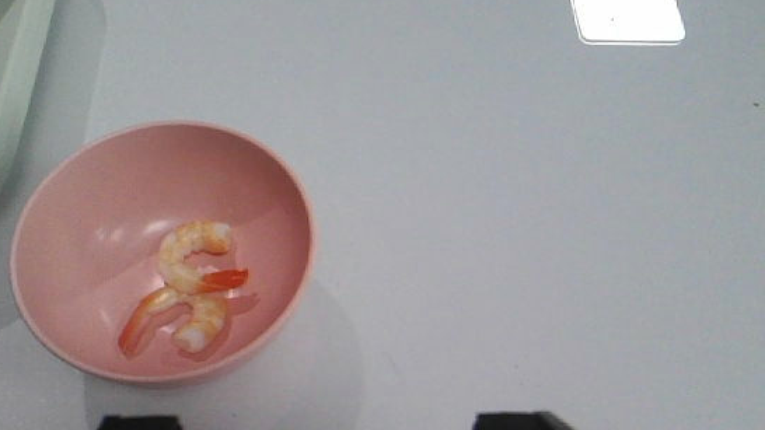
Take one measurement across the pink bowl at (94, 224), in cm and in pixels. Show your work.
True span ~ 13.2 cm
Edges: (11, 252), (313, 252)
Span in the image = 313 - 11 = 302 px
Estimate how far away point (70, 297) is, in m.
0.328
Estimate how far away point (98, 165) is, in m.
0.336
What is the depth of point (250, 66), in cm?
43.9
